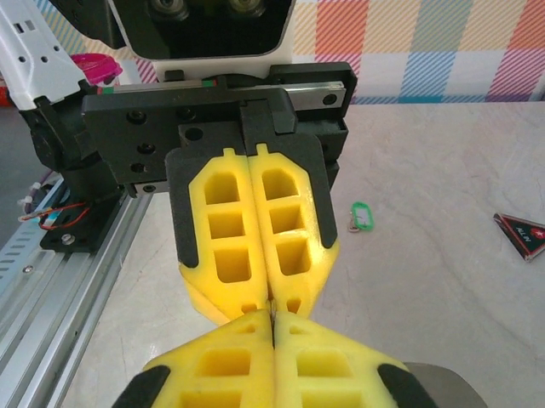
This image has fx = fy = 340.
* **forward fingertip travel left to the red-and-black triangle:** 25.1 cm.
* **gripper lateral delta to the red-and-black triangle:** Right 28.5 cm.
